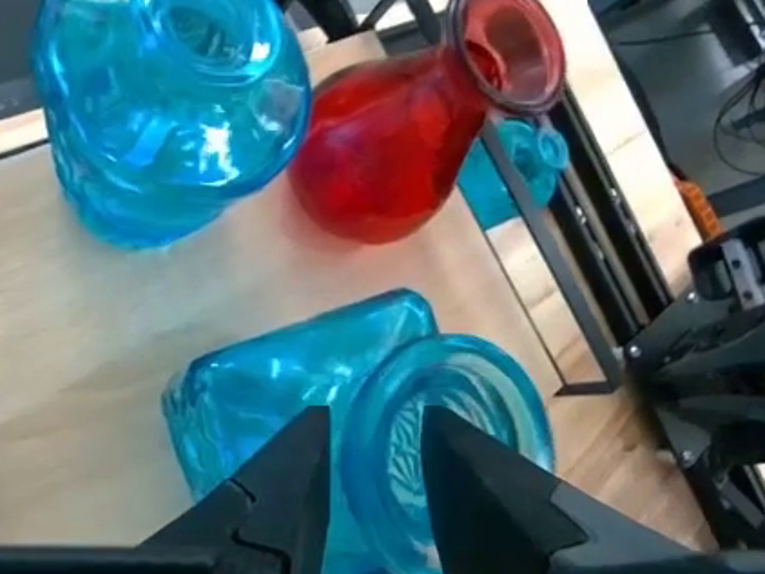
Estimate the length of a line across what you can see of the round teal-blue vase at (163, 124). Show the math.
True span ≈ 6.5 cm
Edges: (48, 124), (307, 124)
Span in the image = 307 - 48 = 259 px
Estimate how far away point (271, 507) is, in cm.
6.7
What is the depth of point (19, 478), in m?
0.183
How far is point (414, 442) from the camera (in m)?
0.119
